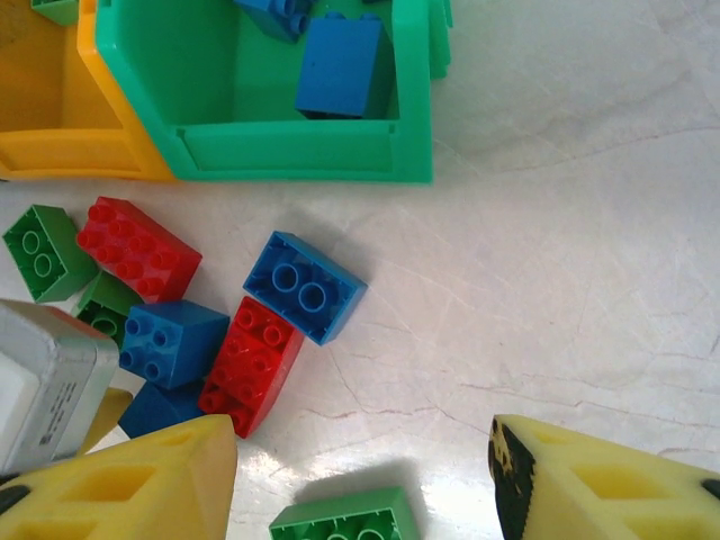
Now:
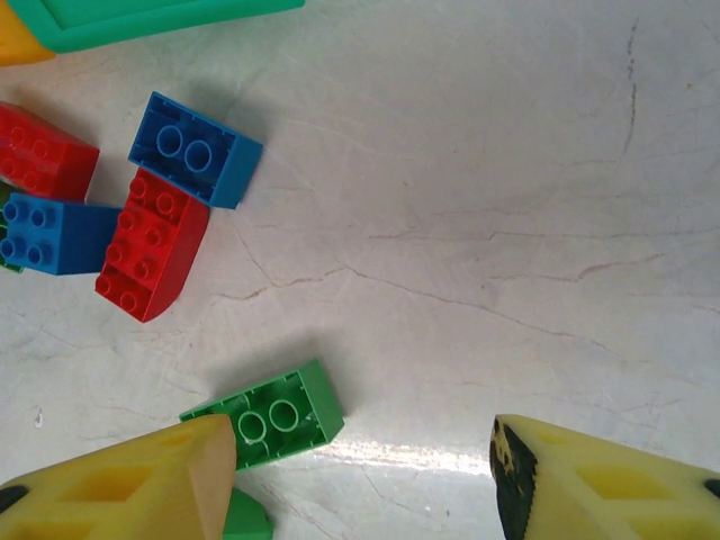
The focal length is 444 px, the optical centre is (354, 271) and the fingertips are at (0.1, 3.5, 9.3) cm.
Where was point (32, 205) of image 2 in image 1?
[153, 323]
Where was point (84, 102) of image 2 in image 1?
[194, 211]
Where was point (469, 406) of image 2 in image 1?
out of view
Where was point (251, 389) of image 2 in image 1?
[343, 516]
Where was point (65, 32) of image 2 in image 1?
[201, 172]
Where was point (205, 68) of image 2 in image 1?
[315, 201]
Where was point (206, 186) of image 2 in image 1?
[318, 326]
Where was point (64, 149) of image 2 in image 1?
[177, 258]
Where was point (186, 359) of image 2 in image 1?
[269, 462]
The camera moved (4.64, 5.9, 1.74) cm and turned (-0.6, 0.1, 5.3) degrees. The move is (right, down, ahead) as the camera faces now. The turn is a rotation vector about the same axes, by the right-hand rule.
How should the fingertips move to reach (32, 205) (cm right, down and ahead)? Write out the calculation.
In image 1: (153, 323)
Lens distortion: small
Corrected for the turn = (153, 323) rotated by (0.6, -0.1, -5.3) degrees = (158, 337)
Shift in y = 337 - 205 = 132 px
Pixels from centre = 337 - 271 = 66 px
Depth = (focal length · move down - pixels from centre · move ahead) / shift = (444 · 5.9 - 66 · 1.74) / 132 = (2619.6 - 114.84) / 132 = 2504.76 / 132 = 19.0 cm
Right of the camera ≈ -14.0 cm
Down from the camera ≈ -2.9 cm
From the fingertips = (right, down, depth) - fingertips = (-14.0, -2.9, 19.0) - (0.1, 3.5, 9.3) = (-14.1, -6.4, 9.7) cm
Between the fingers? no
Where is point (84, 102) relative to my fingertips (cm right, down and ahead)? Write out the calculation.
In image 1: (194, 211)
Lens distortion: small
Corrected for the turn = (194, 211) rotated by (0.6, -0.1, -5.3) degrees = (188, 221)
Shift in y = 221 - 102 = 119 px
Pixels from centre = 221 - 271 = -50 px
Depth = (focal length · move down - pixels from centre · move ahead) / shift = (444 · 5.9 - (-50) · 1.74) / 119 = (2619.6 - (-87)) / 119 = 2706.6 / 119 = 22.7 cm
Right of the camera ≈ -14.0 cm
Down from the camera ≈ -8.8 cm
From the fingertips = (right, down, depth) - fingertips = (-14.0, -8.8, 22.7) - (0.1, 3.5, 9.3) = (-14.1, -12.3, 13.4) cm
Between the fingers? no
